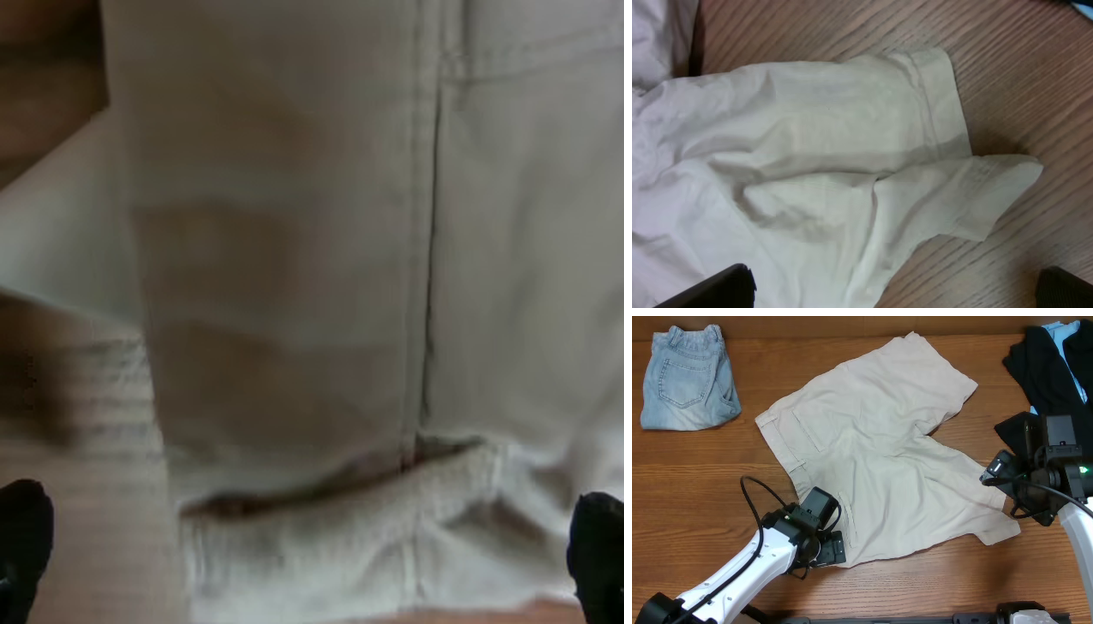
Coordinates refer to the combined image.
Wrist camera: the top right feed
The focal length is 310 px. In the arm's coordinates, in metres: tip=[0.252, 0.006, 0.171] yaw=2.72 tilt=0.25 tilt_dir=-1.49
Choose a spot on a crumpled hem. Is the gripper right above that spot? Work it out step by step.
Crumpled hem: pixel (990, 189)
Where the gripper would land: (920, 166)
Gap right in the image ≈ 0.061 m
Gap up in the image ≈ -0.018 m
Image right, in the arm's axes = (cos(yaw), sin(yaw)) = (cos(2.72), sin(2.72)) = (-0.912, 0.409)
Image up, in the arm's axes = (-sin(yaw), cos(yaw)) = (-0.409, -0.912)
Move = gap right · image right + gap up · image up = 0.061 · (-0.912, 0.409) + (-0.018) · (-0.409, -0.912) = (-0.048, 0.041) m
Goal = tip + move = (0.252, 0.006) + (-0.048, 0.041) = (0.204, 0.047) m
Length of the move = √((-0.048)² + 0.041²) = 0.063 m
Lined up (within 0.02 m)? 0.063 ≥ 0.02, so no
